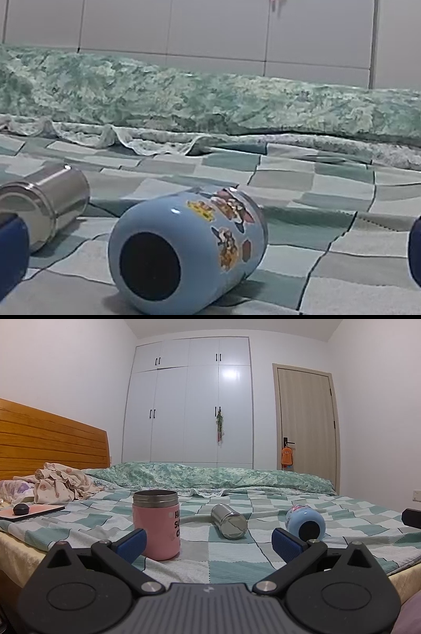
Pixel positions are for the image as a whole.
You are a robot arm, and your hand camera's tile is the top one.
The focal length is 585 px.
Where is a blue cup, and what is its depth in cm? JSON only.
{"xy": [187, 252], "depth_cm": 34.0}
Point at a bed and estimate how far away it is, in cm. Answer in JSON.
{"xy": [377, 291], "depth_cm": 41.6}
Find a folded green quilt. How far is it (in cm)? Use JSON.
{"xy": [220, 103], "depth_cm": 121.8}
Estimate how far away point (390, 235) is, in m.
0.596
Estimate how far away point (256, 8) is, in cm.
237.3
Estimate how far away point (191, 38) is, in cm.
243.9
